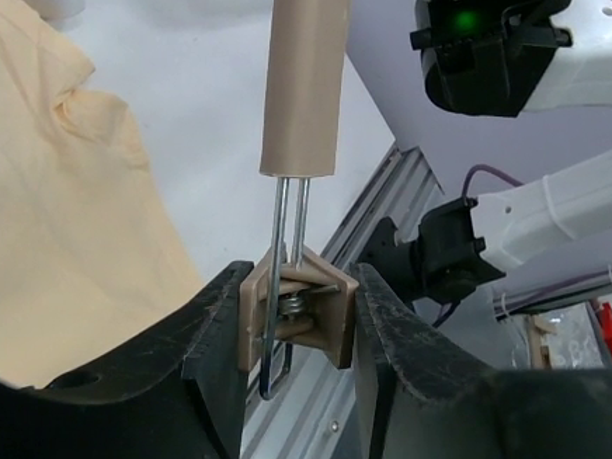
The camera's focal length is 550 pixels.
Operator: Is it the surface at (83, 378) or the small clip seen at (319, 294) that's farther from the camera?
Robot: The small clip seen at (319, 294) is further away.
Operator: Is it the surface at (313, 66) or the surface at (112, 277) that's farther from the camera?
Robot: The surface at (112, 277) is further away.
Operator: Is it the surface at (508, 69) or the surface at (142, 202) that's farther from the camera?
Robot: The surface at (142, 202) is further away.
Operator: What depth would a depth sensor at the camera report for the surface at (171, 128)?
Robot: 17.6 inches.
